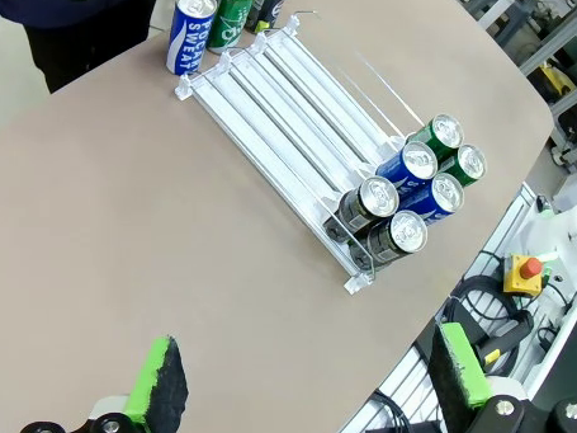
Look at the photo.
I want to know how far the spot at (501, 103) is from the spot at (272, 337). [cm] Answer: roughly 67.8 centimeters
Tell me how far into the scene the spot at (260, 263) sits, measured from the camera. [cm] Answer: roughly 59.4 centimeters
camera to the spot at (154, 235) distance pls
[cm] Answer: roughly 55.8 centimeters
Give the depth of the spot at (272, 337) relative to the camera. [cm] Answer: roughly 56.9 centimeters
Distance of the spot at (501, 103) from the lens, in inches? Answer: roughly 34.4 inches
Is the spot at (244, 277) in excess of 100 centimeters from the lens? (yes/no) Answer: no
